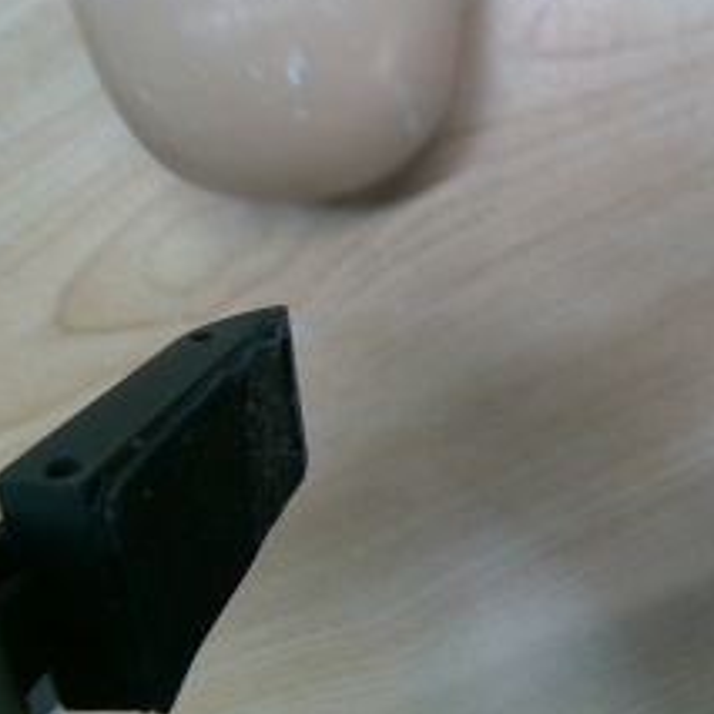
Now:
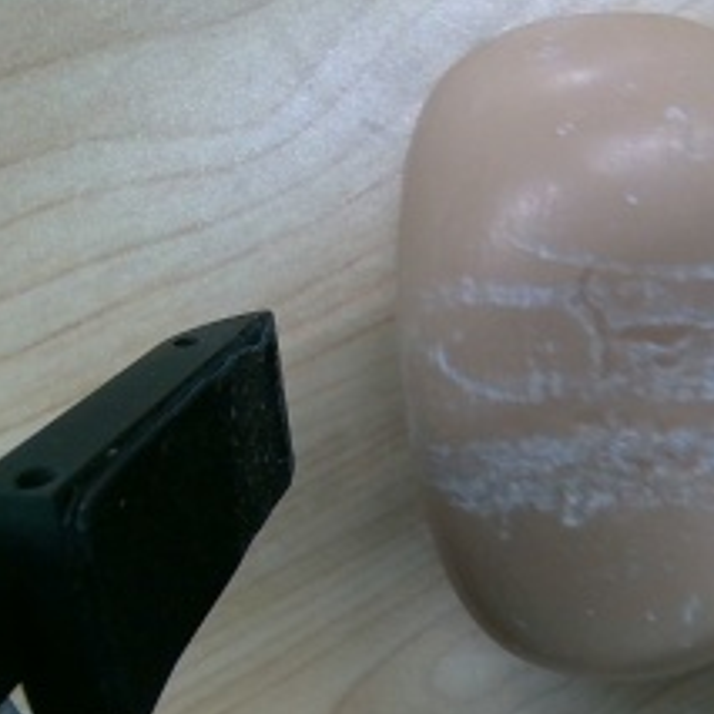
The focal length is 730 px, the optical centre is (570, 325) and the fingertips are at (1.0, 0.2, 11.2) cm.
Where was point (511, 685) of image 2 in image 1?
[227, 274]
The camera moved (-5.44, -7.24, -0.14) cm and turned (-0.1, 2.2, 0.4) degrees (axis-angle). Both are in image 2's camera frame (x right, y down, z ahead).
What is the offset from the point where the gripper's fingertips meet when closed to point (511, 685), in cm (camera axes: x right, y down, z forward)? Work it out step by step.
Match in image 1: (227, 274)
Lens distortion: small
With the camera's turn undone = (227, 274) rotated by (0.1, -2.2, -0.4) degrees = (192, 274)
Parallax in y = 274 - 685 = -411 px
Pixels from centre = 274 - 325 = -51 px
Depth = (focal length * move down - pixels from centre * move ahead) / parallax = (730 * (-7.24) - (-51) * (-0.14)) / (-411) = (-5285.2 - 7.14) / (-411) = -5292.34 / (-411) = 12.9 cm
Right of the camera = (x - centre x) * depth / focal length = (511 - 570) * 12.9 / 730 = -1.0 cm
Down from the camera = (y - centre y) * depth / focal length = (685 - 325) * 12.9 / 730 = 6.4 cm
From the fingertips = (right, down, depth) - fingertips = (-1.0, 6.4, 12.9) - (1.0, 0.2, 11.2) = (-2.0, 6.2, 1.7) cm
Between the fingers? no
